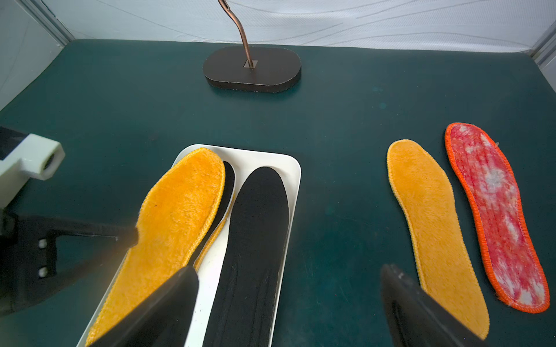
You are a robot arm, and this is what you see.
[request] Would the orange-yellow insole @ 421,187 survive a crop that discards everything to the left of the gripper?
A) no
B) yes
[reply] B
[request] If the photo were rotated a quarter turn counterclockwise, would the red white-speckled fabric insole @ 479,163 end up nearer the top or bottom?
A) bottom
B) top
[reply] B
